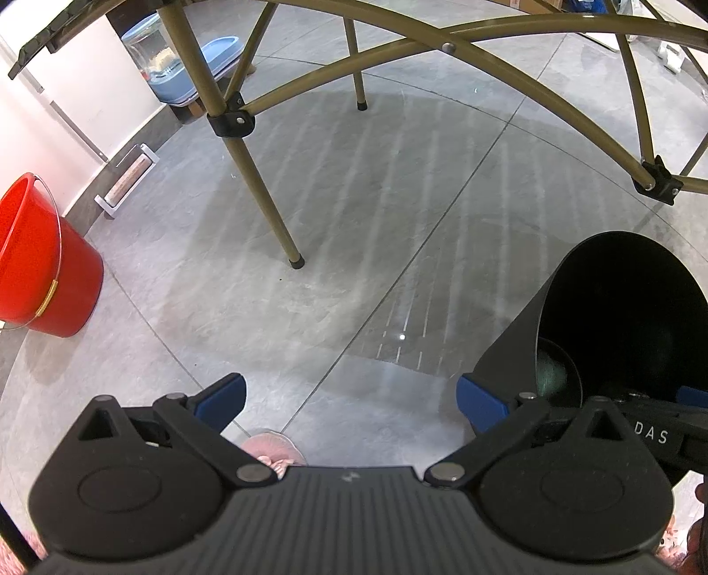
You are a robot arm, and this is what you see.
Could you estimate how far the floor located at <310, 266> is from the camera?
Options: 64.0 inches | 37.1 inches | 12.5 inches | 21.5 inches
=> 21.5 inches
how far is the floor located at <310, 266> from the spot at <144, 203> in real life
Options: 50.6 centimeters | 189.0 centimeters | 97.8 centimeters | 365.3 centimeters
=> 50.6 centimeters
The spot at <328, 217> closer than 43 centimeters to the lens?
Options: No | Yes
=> No
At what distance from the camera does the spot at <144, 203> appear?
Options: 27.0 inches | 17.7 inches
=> 27.0 inches
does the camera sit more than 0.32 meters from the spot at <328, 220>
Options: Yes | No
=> Yes
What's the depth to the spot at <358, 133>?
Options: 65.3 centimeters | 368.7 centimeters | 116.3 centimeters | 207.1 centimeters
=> 65.3 centimeters
